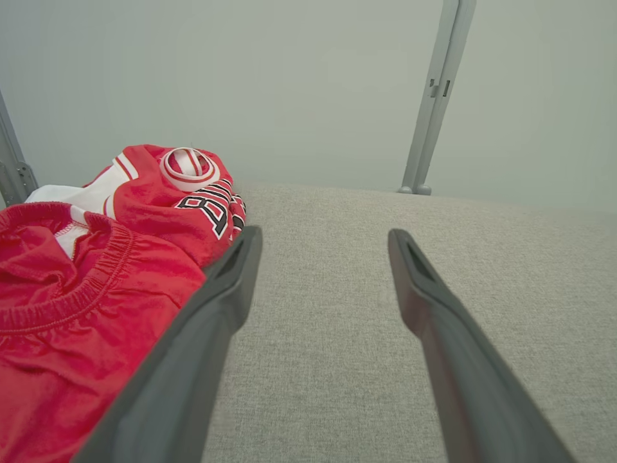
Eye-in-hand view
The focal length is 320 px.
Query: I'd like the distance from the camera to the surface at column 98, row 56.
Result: 24.2 in
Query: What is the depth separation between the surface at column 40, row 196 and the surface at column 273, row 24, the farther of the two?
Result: 12.0 in
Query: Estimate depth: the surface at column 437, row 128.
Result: 27.7 in
